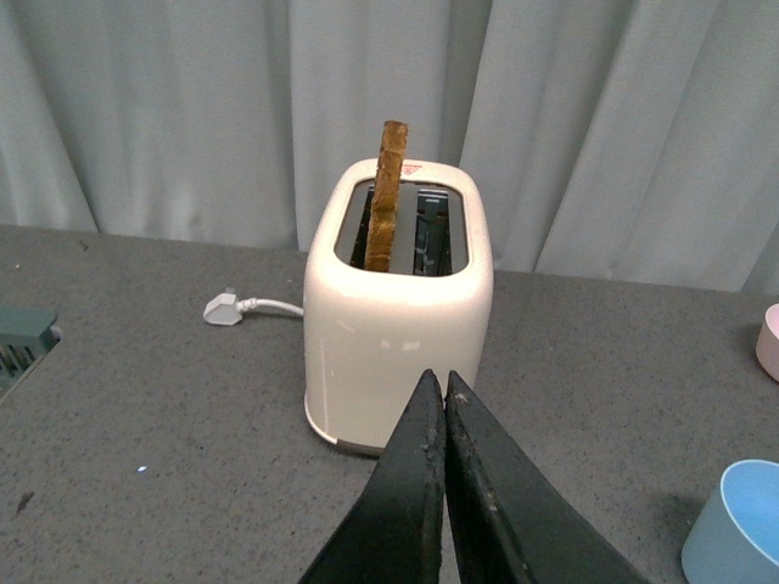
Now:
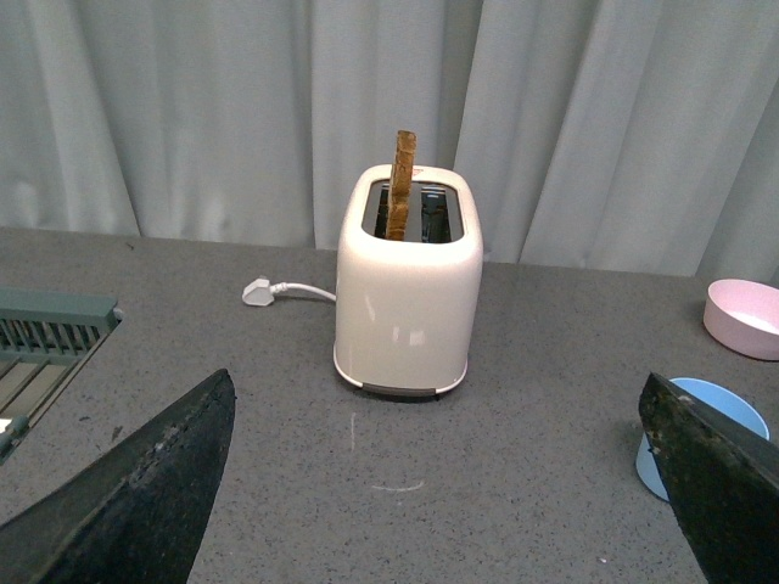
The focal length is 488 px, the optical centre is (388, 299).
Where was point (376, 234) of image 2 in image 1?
[354, 259]
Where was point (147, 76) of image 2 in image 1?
[92, 43]
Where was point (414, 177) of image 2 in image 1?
[409, 176]
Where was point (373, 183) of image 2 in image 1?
[356, 184]
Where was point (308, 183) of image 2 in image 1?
[289, 175]
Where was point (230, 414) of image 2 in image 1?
on the gripper
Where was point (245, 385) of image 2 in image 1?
[195, 433]
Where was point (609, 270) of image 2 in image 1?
[639, 283]
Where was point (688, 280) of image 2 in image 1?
[734, 296]
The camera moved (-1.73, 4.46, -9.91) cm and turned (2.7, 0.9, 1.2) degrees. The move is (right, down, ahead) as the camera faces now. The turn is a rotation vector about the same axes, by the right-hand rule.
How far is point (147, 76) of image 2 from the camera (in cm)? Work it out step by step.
Match in image 1: (92, 43)
Lens distortion: small
Without the rotation = (92, 43) rotated by (-2.7, -0.9, -1.2) degrees = (83, 76)
Parallax in x = 83 - 147 = -64 px
Pixels from centre = 83 - 388 = -305 px
Depth = (focal length * move right - pixels from centre * move ahead) / parallax = (488 * (-1.73) - (-305) * (-9.91)) / (-64) = (-844.24 - 3022.55) / (-64) = -3866.79 / (-64) = 60.4 cm
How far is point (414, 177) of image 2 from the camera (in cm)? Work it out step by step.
Match in image 1: (409, 176)
Lens distortion: small
Without the rotation = (409, 176) rotated by (-2.7, -0.9, -1.2) degrees = (399, 200)
Parallax in y = 200 - 177 = 23 px
Pixels from centre = 200 - 299 = -99 px
Depth = (focal length * move down - pixels from centre * move ahead) / parallax = (488 * 4.46 - (-99) * (-9.91)) / 23 = (2176.48 - 981.09) / 23 = 1195.39 / 23 = 52.0 cm
